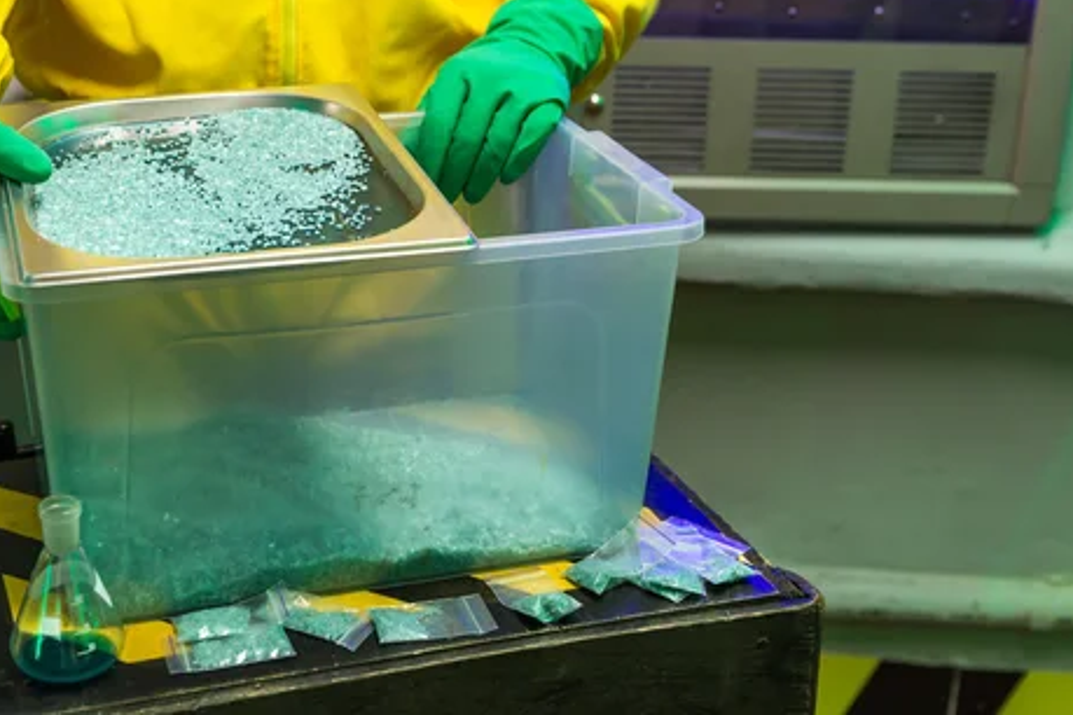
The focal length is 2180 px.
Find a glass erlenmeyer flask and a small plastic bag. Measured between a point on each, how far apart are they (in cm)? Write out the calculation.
Glass erlenmeyer flask: pixel (64, 606), depth ≈ 125.1 cm
Small plastic bag: pixel (230, 650), depth ≈ 128.1 cm
Gap in the image plane ≈ 9.8 cm
Depth gap = 128.1 − 125.1 = 3.0 cm
Total distance = √(gap in the image plane² + depth gap²) = √(9.8² + 3.0²) = 10.2 cm
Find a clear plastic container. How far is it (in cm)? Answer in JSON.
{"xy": [363, 398], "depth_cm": 129.0}
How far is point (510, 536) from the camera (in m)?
1.360
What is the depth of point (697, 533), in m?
1.423
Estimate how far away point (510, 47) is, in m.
1.480
